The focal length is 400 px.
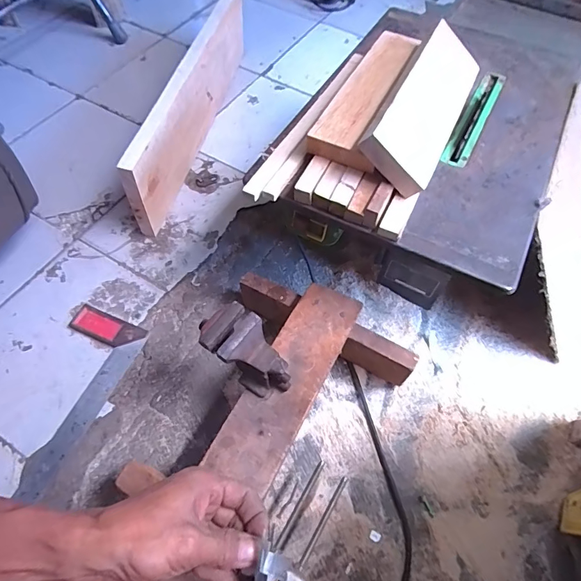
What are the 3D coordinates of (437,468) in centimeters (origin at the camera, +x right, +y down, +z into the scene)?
(20.0, 24.2, 54.6)

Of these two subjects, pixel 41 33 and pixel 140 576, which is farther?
pixel 41 33

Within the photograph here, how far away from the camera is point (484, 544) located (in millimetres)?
504

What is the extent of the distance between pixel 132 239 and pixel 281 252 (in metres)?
0.269

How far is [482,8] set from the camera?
47.55 inches

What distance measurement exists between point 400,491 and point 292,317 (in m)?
0.273

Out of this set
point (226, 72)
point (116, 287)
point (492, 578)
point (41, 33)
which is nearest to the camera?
point (492, 578)

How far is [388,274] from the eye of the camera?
0.655m

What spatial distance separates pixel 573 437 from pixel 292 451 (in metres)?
0.384

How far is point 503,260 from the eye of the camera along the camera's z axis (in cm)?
43.4

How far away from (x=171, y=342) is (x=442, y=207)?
43.9 centimetres

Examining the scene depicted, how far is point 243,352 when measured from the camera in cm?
43.6

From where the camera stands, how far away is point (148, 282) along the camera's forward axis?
26.61 inches

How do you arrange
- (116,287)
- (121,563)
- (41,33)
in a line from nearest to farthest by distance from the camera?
1. (121,563)
2. (116,287)
3. (41,33)

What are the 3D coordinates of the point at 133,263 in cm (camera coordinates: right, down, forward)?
(-27.2, -4.7, 69.4)

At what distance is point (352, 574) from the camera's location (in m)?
0.486

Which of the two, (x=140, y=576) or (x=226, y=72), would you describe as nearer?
(x=140, y=576)

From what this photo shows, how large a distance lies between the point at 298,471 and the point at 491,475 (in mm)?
261

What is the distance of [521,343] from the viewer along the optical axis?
64.5 centimetres

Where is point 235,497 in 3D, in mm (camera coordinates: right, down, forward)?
(-45, 169, 328)

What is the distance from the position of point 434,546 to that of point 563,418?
26.8 centimetres

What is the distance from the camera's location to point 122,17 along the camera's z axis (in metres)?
1.057

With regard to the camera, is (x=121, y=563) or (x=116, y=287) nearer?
(x=121, y=563)
